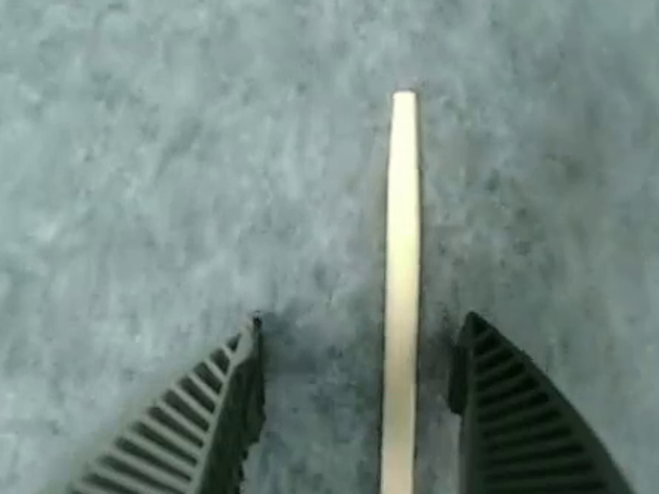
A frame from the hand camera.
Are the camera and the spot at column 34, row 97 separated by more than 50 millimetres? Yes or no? yes
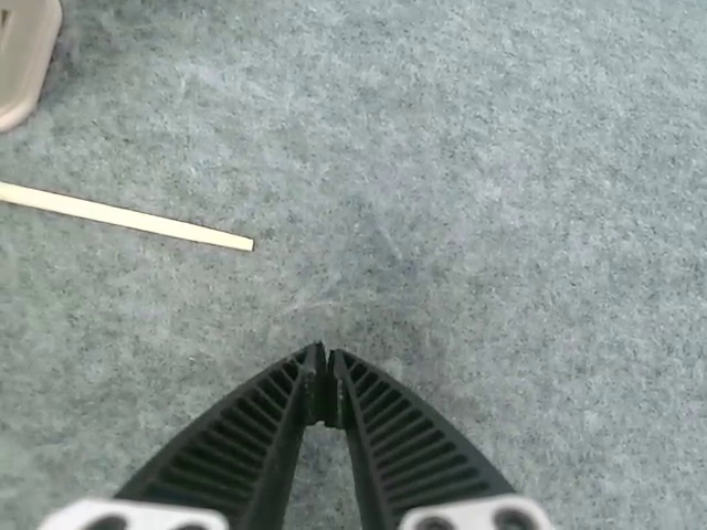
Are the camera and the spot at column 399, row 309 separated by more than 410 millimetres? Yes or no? no
